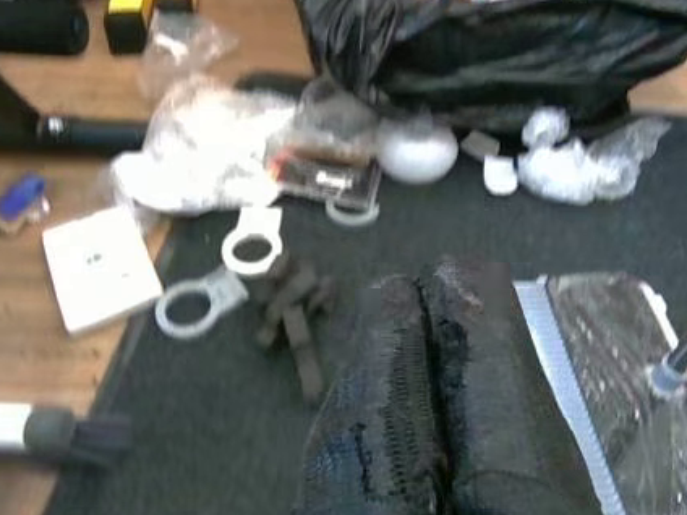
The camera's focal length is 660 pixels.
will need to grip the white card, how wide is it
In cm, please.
9.6

